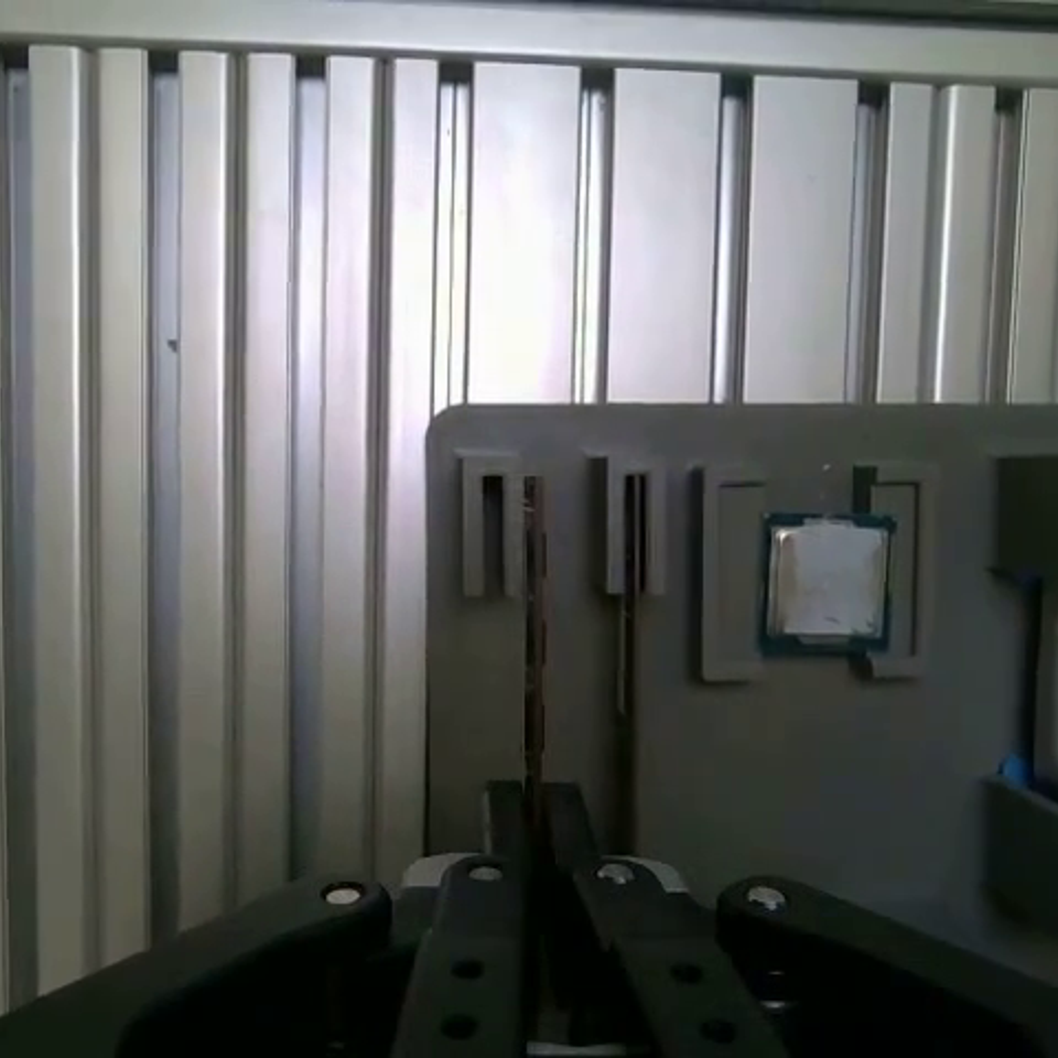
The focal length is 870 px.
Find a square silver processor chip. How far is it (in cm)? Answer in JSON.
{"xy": [827, 589], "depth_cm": 22.9}
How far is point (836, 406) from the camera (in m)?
0.239
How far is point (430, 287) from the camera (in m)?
0.239
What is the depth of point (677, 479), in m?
0.235
